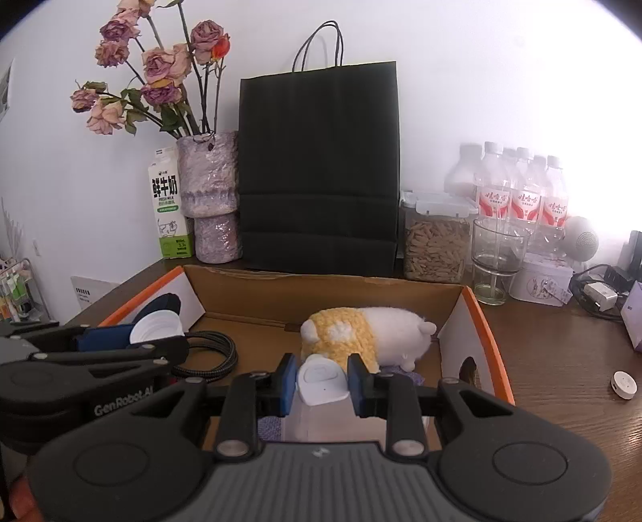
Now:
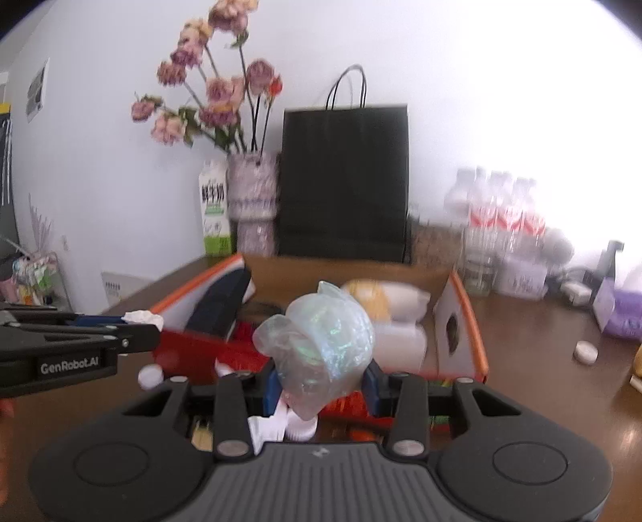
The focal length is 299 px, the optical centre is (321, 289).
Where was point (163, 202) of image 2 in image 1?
[121, 199]
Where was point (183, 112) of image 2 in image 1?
[125, 95]
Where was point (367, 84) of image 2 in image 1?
[343, 41]
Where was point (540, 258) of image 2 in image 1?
[559, 252]
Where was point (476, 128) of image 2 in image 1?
[482, 95]
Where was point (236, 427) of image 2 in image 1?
on the gripper
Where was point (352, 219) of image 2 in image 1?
[328, 210]
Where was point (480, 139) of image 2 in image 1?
[487, 107]
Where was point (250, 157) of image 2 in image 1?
[201, 139]
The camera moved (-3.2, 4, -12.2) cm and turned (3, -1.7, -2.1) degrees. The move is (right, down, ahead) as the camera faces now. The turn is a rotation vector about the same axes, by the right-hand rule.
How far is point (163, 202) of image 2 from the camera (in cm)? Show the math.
In image 1: (121, 199)
Lens distortion: too large to triangulate
Depth by eye ≈ 83.3 cm
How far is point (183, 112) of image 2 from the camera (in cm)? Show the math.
In image 1: (125, 95)
Lens distortion: too large to triangulate
Depth by eye ≈ 52.6 cm
